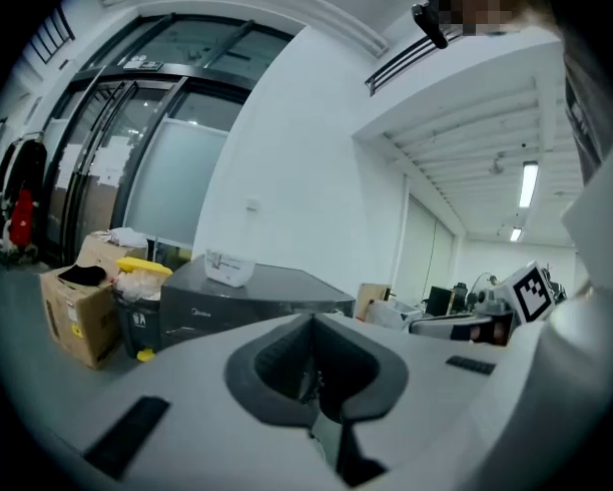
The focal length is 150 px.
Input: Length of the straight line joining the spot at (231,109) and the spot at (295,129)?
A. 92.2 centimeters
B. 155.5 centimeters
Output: A
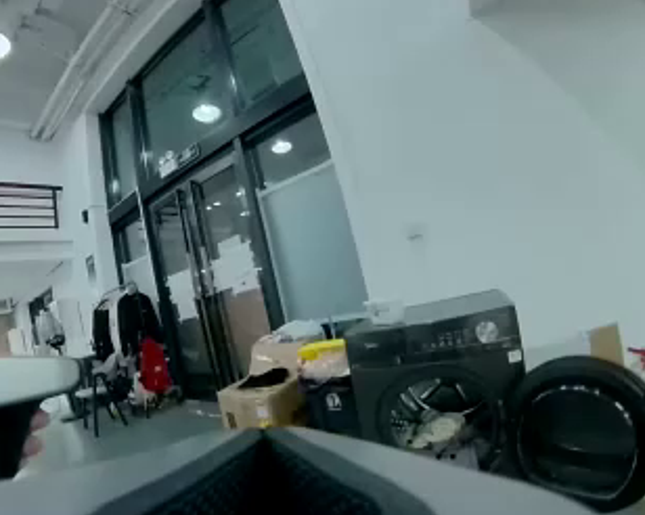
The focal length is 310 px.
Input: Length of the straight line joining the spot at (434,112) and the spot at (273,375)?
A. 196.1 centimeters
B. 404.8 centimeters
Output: A
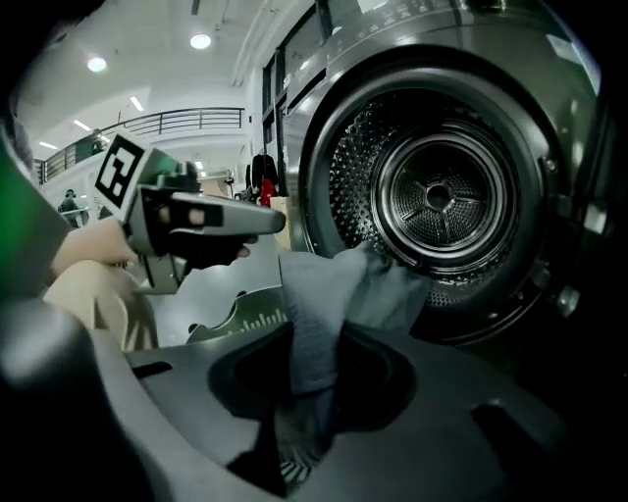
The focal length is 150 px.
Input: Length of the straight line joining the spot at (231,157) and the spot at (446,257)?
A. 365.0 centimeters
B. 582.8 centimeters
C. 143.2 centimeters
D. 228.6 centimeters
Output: B
